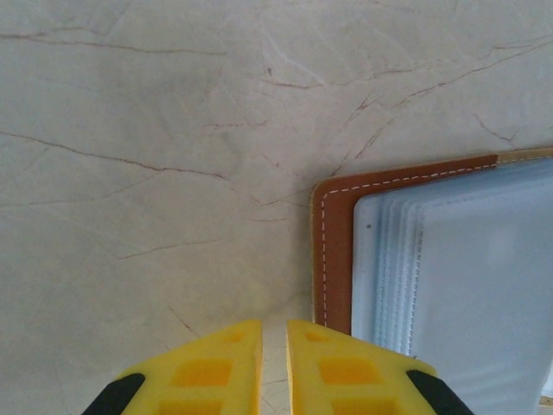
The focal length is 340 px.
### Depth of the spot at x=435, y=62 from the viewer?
~8.5 cm.

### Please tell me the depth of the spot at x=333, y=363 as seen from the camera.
~7.0 cm.

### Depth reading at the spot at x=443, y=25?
~8.2 cm.

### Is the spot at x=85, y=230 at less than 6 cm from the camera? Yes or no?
No.

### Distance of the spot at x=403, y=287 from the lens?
~8.7 cm.

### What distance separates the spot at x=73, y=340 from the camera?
~8.6 cm.

